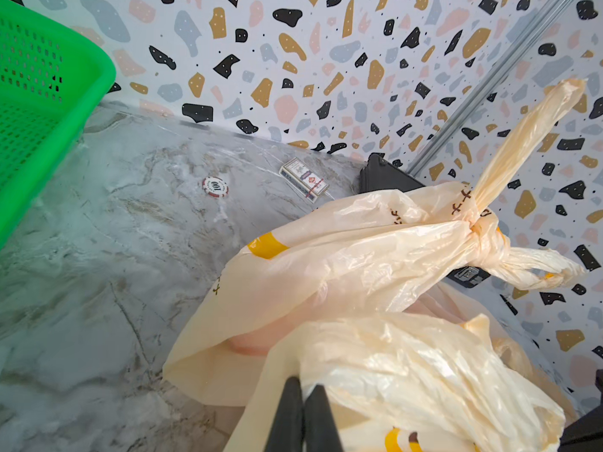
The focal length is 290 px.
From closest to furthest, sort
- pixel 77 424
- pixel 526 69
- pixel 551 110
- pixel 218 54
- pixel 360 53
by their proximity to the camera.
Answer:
1. pixel 551 110
2. pixel 77 424
3. pixel 218 54
4. pixel 360 53
5. pixel 526 69

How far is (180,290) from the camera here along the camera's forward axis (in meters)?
0.322

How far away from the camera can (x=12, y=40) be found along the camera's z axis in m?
0.338

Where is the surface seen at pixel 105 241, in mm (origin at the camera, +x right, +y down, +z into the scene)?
(-213, 16, 317)

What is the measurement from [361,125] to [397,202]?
54.2cm

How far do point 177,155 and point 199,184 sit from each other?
6.1 centimetres

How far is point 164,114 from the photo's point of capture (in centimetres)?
50.6

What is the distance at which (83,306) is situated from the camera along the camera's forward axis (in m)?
0.270

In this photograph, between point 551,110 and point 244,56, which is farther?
point 244,56

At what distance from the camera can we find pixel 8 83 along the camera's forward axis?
361 millimetres

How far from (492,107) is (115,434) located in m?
0.954

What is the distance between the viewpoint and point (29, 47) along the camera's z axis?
34.4cm

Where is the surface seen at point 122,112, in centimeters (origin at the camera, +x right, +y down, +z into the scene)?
(-27.8, -16.5, 45.3)

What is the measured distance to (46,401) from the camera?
0.723 ft

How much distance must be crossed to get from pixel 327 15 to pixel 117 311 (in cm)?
52.5

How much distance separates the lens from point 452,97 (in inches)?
29.99

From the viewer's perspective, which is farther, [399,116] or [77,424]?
[399,116]

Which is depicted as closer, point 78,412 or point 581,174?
point 78,412

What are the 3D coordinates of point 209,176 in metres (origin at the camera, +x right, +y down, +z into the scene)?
(-0.143, -0.072, 0.451)

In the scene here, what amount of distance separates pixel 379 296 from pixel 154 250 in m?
0.262

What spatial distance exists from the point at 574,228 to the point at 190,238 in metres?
0.783

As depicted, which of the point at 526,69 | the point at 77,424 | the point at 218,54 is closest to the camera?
the point at 77,424

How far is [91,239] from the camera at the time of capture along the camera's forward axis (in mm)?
311
